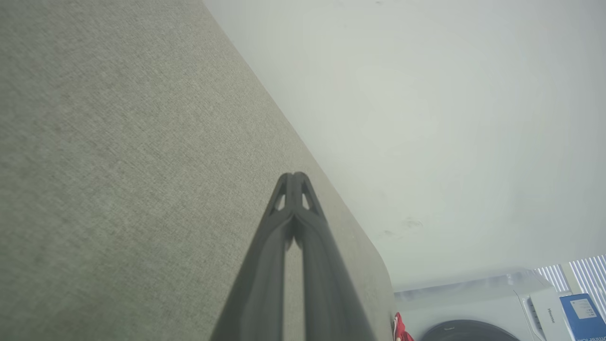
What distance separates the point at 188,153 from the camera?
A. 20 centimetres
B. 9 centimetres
A.

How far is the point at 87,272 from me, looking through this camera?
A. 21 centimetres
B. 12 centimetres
B.

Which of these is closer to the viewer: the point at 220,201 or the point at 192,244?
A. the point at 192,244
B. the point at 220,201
A.

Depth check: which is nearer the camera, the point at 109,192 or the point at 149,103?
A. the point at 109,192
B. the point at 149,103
A.

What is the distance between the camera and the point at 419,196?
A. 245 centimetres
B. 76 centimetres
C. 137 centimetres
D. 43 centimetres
B.

